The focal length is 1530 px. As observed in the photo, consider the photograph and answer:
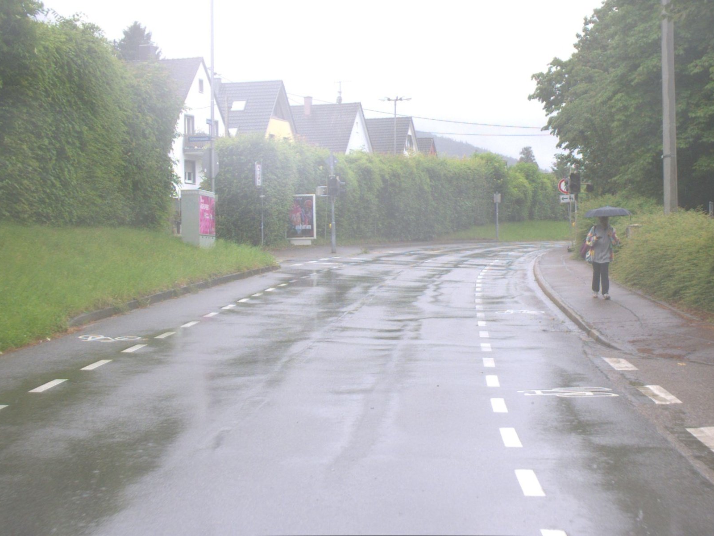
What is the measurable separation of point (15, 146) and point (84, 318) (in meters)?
9.07

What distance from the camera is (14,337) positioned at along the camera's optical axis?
18.0 m

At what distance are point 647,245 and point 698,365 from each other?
561 inches

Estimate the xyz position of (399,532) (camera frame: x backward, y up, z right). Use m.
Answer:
(-7.72, -1.32, 0.22)

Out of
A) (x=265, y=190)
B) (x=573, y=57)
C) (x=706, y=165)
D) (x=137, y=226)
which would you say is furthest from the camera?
(x=573, y=57)

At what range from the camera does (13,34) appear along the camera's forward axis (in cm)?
2852

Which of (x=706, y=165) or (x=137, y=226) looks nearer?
(x=137, y=226)

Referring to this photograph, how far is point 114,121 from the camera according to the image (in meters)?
35.7

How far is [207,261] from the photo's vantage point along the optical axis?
34366 mm

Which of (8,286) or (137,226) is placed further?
(137,226)

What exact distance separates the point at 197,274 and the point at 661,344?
45.7 ft

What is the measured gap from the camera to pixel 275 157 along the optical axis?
5812 cm

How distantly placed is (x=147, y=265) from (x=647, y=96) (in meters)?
22.8

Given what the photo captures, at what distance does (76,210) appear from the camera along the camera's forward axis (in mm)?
33612

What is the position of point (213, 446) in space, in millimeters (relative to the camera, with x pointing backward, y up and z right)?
(-10502, -1216, -985)

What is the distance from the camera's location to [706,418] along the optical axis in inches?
491

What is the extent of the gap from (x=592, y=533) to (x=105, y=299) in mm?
16224

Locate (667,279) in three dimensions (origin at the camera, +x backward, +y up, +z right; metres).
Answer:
(-26.54, -0.21, 5.41)

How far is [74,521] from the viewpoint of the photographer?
8156 mm

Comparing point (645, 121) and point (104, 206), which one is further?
point (645, 121)

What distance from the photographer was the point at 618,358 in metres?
17.8

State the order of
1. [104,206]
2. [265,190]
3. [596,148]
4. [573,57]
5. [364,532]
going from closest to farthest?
[364,532] < [104,206] < [265,190] < [596,148] < [573,57]

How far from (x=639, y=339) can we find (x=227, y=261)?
1788 centimetres
